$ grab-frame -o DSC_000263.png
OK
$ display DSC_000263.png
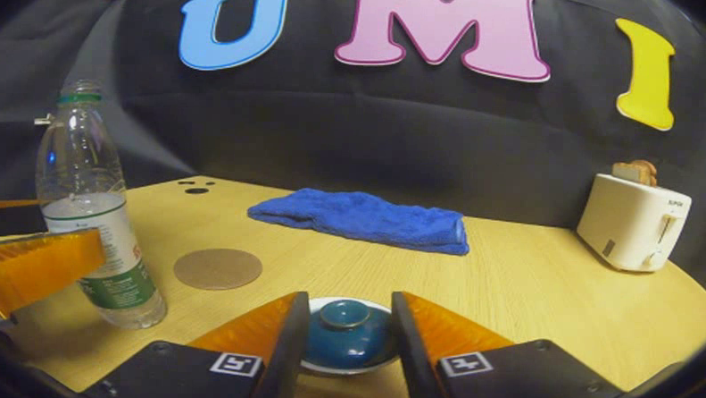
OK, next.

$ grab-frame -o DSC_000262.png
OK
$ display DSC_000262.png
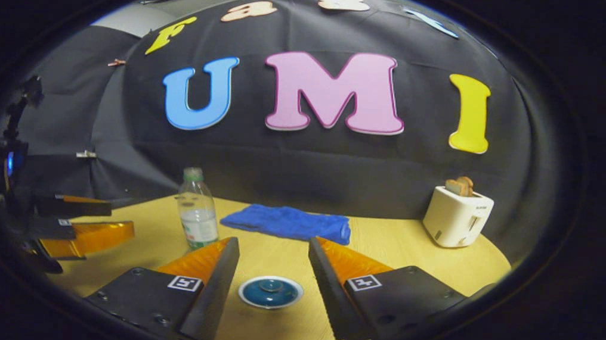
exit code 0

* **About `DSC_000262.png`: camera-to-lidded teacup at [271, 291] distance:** 20.2 cm
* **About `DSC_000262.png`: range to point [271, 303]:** 18.0 cm
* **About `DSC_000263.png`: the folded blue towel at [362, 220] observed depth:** 42.4 cm
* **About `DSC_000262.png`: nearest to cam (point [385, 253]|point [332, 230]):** point [385, 253]
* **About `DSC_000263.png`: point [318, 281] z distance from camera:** 26.0 cm
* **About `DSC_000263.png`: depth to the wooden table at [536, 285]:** 25.5 cm
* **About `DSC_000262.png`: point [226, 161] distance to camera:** 54.0 cm
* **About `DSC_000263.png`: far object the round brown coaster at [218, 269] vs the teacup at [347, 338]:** the round brown coaster
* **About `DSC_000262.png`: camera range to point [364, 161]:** 47.8 cm
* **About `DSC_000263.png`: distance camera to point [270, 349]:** 8.0 cm
